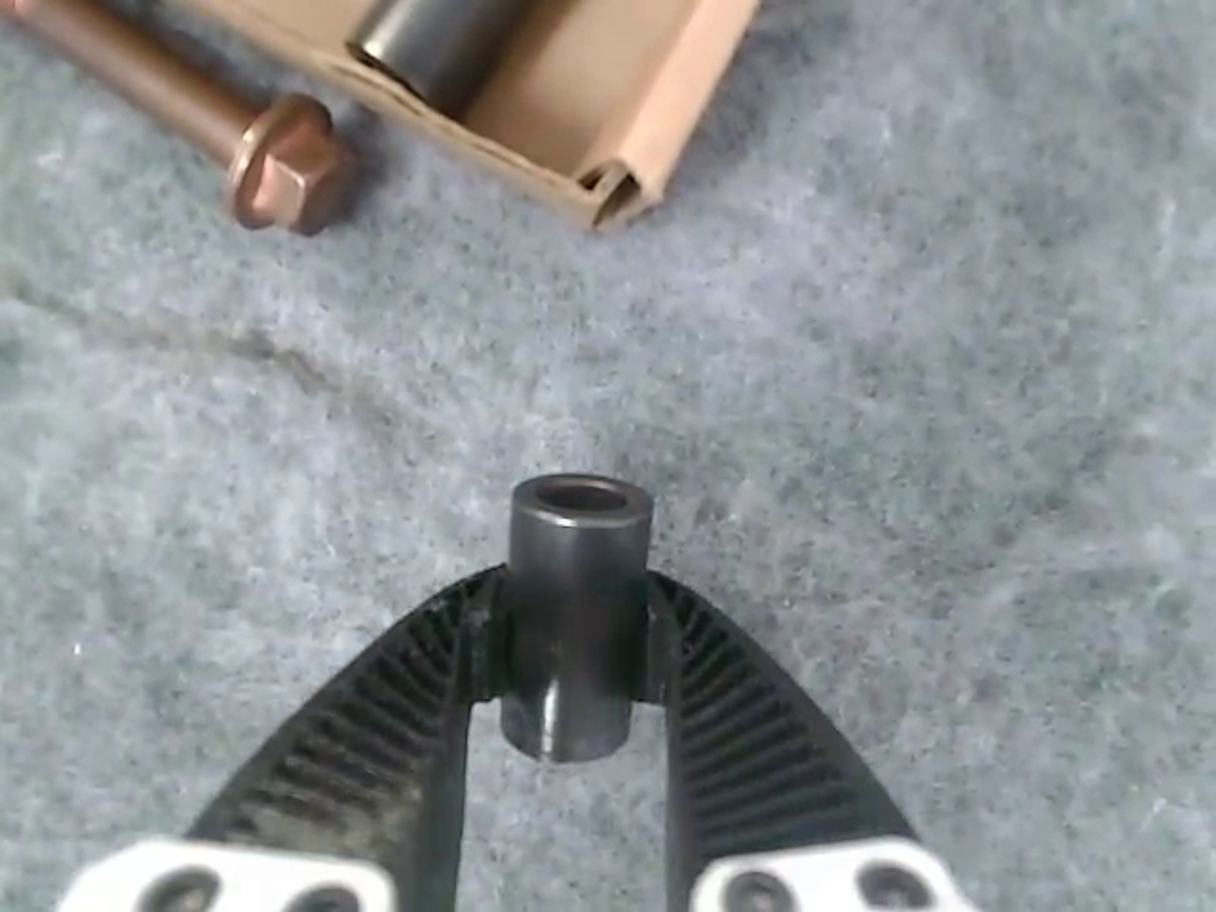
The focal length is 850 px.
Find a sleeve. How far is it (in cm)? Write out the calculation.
Pixel: (580, 572)
Opposite edges: (574, 474), (574, 760)
Apparent size = 760 - 474 = 286 px
Actual size ≈ 3.9 cm
Distance = focal length · actual size / apparent size = 850 · 3.9 / 286 = 11.6 cm
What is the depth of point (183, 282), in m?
0.13
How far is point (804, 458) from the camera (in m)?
0.14
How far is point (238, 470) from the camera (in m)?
0.13
